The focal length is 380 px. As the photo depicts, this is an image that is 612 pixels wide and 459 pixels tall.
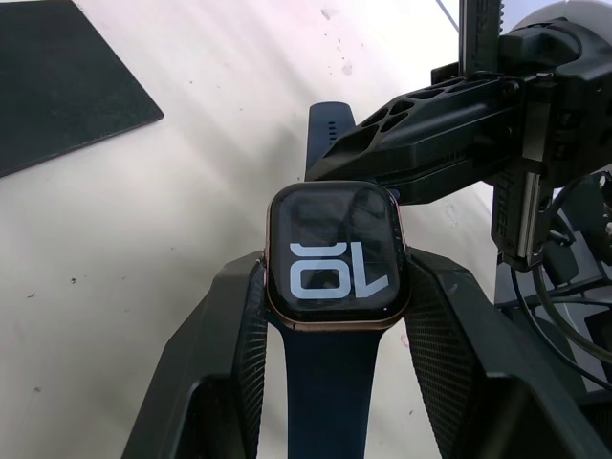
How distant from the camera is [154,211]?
15.9cm

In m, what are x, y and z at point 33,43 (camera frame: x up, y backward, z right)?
(0.073, -0.149, -0.105)

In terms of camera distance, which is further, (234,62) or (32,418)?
(234,62)

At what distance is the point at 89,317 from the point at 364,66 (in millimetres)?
298

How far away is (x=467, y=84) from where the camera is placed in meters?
0.12

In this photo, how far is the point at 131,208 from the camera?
0.501 ft

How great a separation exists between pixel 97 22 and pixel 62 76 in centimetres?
3.9

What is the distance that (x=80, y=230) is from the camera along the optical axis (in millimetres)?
137

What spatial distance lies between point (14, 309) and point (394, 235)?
117mm

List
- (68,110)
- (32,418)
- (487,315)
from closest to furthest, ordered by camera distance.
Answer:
(487,315) < (32,418) < (68,110)

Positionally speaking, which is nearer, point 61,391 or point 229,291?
point 229,291

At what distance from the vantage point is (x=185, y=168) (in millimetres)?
176

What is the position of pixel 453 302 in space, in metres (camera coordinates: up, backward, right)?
(-0.014, -0.068, 0.028)

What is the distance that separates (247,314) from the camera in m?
0.07

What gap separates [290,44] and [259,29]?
26mm

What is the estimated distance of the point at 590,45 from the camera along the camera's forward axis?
117 millimetres

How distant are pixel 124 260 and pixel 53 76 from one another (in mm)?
80

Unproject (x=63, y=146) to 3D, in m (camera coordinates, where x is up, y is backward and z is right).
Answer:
(0.030, -0.143, -0.090)

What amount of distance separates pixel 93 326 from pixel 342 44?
29.1cm

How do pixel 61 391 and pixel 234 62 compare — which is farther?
pixel 234 62

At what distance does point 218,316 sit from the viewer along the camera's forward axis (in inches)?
2.75

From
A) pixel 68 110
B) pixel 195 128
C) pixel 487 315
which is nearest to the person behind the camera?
pixel 487 315

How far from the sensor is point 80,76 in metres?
0.16
